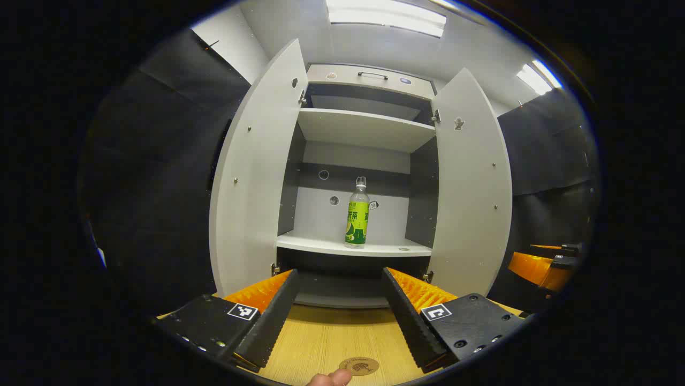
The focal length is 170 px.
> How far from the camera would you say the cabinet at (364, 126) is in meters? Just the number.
0.539
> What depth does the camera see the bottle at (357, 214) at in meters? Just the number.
0.464
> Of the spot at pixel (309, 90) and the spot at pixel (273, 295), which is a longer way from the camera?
spot at pixel (309, 90)
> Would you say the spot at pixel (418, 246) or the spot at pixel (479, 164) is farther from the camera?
spot at pixel (418, 246)
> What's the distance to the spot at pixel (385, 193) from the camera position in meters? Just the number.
0.714
